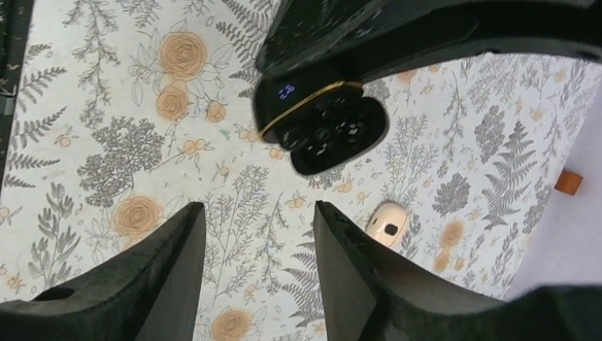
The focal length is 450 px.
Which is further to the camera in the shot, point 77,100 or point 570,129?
point 570,129

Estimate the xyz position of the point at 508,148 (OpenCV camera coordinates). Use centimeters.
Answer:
(26.9, -2.9, 60.6)

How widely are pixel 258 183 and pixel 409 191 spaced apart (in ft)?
0.659

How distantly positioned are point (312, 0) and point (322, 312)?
0.439 m

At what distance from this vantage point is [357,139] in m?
0.189

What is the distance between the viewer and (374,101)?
0.187m

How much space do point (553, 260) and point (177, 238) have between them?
0.733 meters

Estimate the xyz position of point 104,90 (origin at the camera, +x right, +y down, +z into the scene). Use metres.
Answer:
(-0.155, -0.063, 0.336)

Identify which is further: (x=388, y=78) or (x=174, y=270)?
(x=388, y=78)

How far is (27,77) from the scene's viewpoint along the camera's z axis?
306mm

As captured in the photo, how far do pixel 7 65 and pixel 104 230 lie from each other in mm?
154

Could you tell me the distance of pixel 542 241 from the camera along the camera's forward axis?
716mm

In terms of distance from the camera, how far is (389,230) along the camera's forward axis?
0.513 m

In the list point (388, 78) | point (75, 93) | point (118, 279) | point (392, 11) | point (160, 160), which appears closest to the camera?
point (118, 279)

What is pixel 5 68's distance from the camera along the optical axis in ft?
0.975

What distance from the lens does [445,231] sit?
1.971 ft

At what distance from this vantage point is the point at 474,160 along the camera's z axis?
581 mm

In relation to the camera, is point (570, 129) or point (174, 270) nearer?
point (174, 270)

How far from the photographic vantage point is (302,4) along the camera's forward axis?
0.172m

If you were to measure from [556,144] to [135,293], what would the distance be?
70.0cm

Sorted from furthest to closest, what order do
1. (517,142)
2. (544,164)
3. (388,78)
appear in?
(544,164) → (517,142) → (388,78)

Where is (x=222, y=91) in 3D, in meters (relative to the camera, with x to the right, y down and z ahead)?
(-0.070, -0.070, 0.385)

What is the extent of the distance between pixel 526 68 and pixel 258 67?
490 mm
